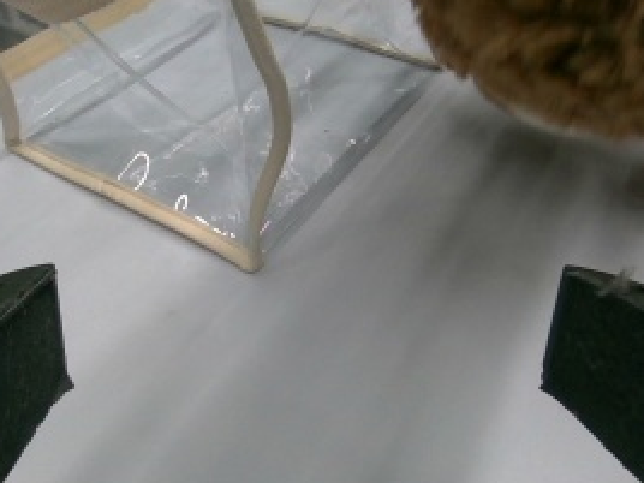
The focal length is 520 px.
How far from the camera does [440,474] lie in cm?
21.1

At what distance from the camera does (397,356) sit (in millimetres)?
246

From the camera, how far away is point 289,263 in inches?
11.07

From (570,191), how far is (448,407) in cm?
16.8

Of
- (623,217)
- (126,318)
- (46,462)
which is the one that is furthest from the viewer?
(623,217)

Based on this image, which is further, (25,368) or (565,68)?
(565,68)

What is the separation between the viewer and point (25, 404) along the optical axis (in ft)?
0.24

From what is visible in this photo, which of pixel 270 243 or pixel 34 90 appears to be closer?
pixel 270 243

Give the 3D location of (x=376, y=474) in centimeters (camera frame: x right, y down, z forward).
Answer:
(2.1, 9.3, 20.9)

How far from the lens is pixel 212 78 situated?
39.8 centimetres

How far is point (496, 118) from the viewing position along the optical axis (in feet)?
1.23

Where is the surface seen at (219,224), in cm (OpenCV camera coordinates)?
(-5.9, -1.0, 29.7)

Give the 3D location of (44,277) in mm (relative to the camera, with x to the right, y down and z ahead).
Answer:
(-44, 6, 78)

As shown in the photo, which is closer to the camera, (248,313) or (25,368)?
(25,368)

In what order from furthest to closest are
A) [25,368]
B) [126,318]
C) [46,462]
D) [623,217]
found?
[623,217] > [126,318] > [46,462] > [25,368]

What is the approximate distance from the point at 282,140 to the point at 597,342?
0.615ft

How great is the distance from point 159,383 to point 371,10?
0.38 meters

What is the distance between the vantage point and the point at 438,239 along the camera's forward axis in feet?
0.98

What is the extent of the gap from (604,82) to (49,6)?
9.54 inches

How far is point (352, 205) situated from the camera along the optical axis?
1.025 feet

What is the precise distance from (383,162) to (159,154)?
0.14 meters

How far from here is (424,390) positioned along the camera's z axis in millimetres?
236

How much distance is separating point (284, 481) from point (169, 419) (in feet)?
0.18
